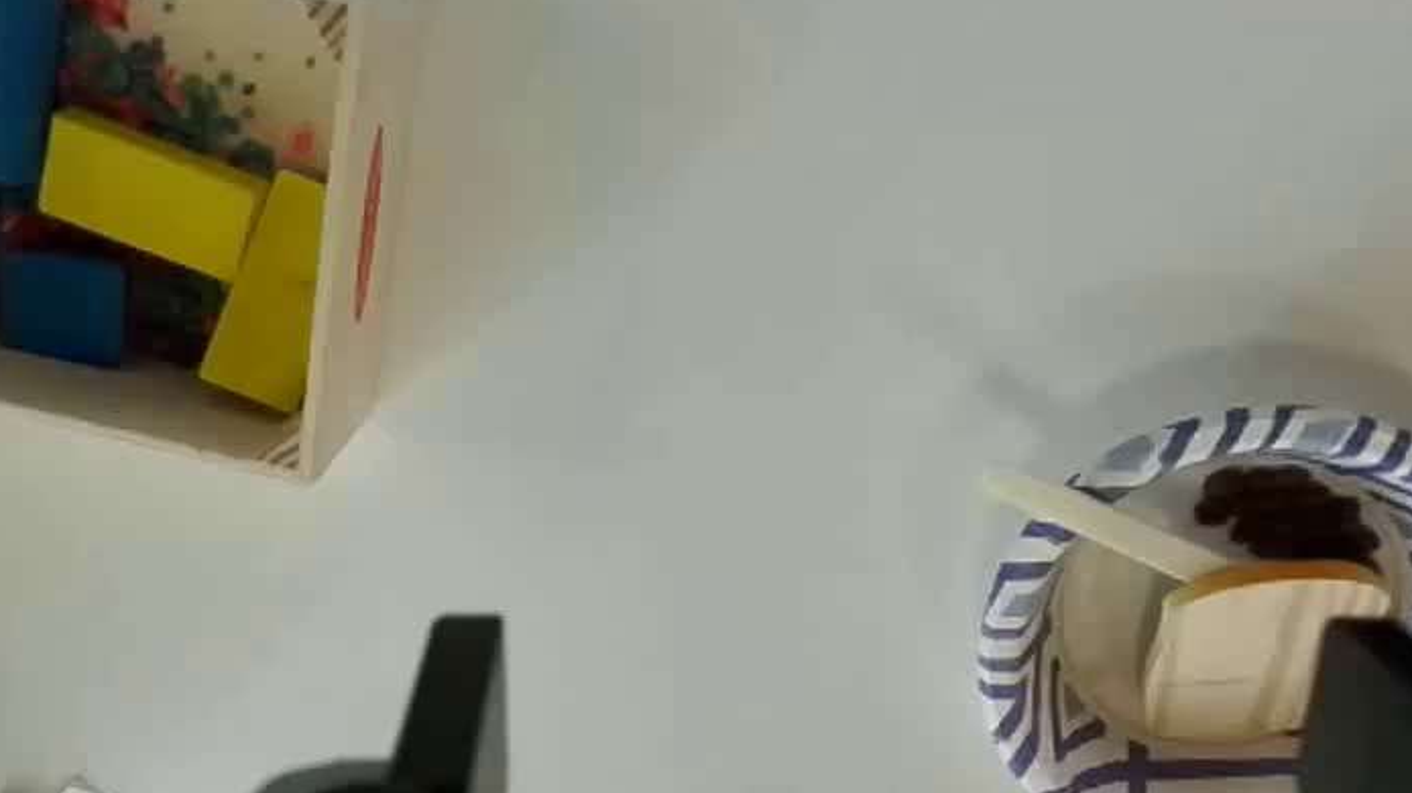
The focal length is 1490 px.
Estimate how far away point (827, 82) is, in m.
0.408
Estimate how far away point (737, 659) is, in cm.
48.3
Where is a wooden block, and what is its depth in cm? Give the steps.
Position in the image: (133, 186)
Edge pixels: (47, 156), (249, 232)
Size in pixels = √((249 - 47)² + (232 - 156)²) = 216 px
Actual size ≈ 6.0 cm
Distance = focal length × actual size / size in pixels = 1490 × 6.0 / 216 = 41.4 cm
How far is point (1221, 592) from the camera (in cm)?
41.6
